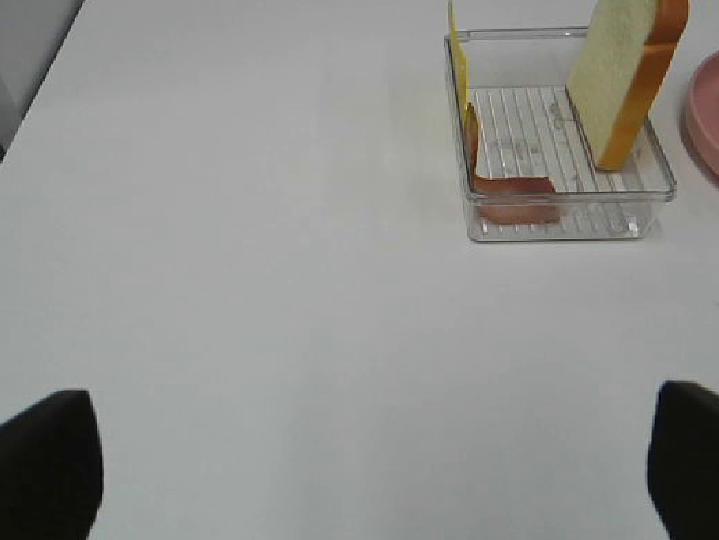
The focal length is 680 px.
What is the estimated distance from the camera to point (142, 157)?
1.717ft

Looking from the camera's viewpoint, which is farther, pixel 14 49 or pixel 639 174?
pixel 14 49

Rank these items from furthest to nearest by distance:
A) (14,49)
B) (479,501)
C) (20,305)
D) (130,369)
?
(14,49)
(20,305)
(130,369)
(479,501)

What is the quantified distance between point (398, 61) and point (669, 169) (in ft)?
0.848

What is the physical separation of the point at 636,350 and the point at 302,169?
0.264 meters

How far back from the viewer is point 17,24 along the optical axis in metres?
0.551

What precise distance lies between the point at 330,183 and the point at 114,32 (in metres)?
0.282

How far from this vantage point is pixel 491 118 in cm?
55.0

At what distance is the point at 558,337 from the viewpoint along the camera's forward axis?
41.7 cm

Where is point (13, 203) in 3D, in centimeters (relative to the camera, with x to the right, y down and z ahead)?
(-24.5, -4.7, 49.4)

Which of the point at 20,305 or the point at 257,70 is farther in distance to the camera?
the point at 257,70

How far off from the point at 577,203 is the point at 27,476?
15.67 inches

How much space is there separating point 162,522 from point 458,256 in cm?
23.9

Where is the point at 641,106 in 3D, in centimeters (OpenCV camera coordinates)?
(19.1, -11.1, 46.1)

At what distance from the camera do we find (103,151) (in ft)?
1.737

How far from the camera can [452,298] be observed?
437 mm

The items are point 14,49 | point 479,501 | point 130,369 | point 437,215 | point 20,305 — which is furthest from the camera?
point 14,49

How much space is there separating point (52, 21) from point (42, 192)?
7.86 inches

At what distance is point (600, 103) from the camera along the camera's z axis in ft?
1.634

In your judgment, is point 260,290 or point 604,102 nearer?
point 260,290

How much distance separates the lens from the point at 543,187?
0.469 meters

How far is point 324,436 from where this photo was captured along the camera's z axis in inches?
14.90

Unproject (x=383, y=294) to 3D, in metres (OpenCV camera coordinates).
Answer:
(0.015, 0.016, 0.440)
